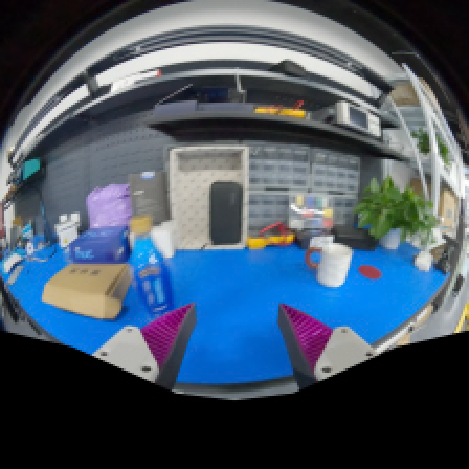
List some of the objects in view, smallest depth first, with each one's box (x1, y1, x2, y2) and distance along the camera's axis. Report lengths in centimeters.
- blue bottle: [130, 216, 174, 318]; 22.3 cm
- white mug: [306, 243, 354, 287]; 39.2 cm
- blue tissue pack: [67, 226, 130, 264]; 43.1 cm
- red round coaster: [358, 266, 381, 281]; 44.8 cm
- purple plastic bag: [86, 184, 132, 228]; 56.4 cm
- black case: [209, 182, 243, 245]; 58.5 cm
- black case: [333, 226, 379, 251]; 59.3 cm
- beige pegboard tray: [170, 147, 249, 249]; 61.8 cm
- yellow tool: [247, 234, 295, 249]; 63.3 cm

